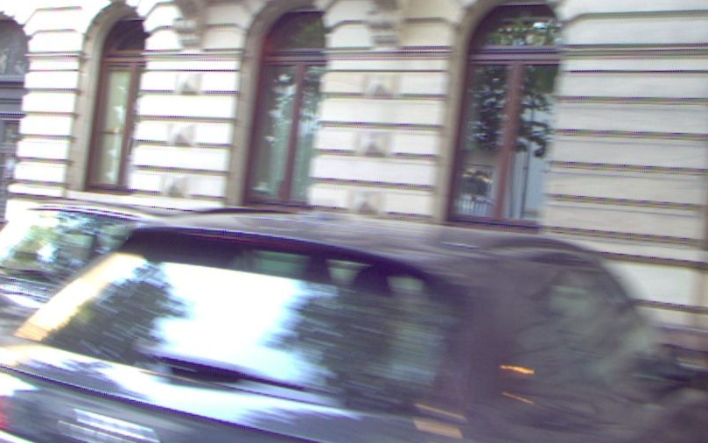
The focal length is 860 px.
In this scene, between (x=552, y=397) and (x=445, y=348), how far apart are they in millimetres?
555

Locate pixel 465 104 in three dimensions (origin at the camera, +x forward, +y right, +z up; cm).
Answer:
(896, 114, 114)

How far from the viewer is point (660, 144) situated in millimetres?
7656

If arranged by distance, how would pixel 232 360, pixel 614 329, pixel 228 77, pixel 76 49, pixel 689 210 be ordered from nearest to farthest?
pixel 232 360
pixel 614 329
pixel 689 210
pixel 228 77
pixel 76 49

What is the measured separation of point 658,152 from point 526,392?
5.89 metres

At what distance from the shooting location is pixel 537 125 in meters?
13.0

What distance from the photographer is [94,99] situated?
11402mm

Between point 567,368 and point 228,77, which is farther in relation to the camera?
point 228,77

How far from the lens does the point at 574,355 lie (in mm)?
2695

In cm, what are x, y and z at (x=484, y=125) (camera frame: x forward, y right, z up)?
(1101, 165, 115)

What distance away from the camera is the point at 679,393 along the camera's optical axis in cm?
388

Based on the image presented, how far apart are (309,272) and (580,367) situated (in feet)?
3.29

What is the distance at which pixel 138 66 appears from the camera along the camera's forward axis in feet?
36.6

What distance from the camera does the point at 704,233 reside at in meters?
7.44

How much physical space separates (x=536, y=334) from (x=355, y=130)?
6.82m

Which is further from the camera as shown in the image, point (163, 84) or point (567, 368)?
point (163, 84)

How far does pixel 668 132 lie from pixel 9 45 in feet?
35.1

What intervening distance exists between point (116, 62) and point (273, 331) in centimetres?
997

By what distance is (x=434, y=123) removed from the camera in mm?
8658

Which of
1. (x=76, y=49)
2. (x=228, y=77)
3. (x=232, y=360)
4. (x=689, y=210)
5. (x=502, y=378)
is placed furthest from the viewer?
(x=76, y=49)

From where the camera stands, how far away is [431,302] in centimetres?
209

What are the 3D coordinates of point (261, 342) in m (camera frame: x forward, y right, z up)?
(2.14, -0.23, -0.29)

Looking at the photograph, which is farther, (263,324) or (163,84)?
(163,84)
